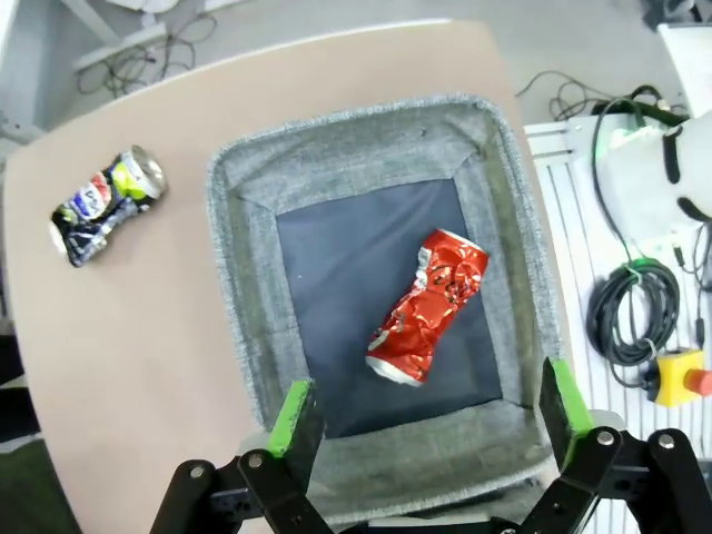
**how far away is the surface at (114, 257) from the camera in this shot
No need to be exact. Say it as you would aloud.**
Thirty-five centimetres

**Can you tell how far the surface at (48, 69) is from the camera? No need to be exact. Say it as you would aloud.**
One hundred thirty centimetres

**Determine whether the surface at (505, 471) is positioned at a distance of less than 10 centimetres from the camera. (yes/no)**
No

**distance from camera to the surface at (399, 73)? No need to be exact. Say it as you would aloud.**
Thirty-five centimetres

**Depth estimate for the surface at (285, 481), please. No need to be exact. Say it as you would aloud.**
Nine centimetres

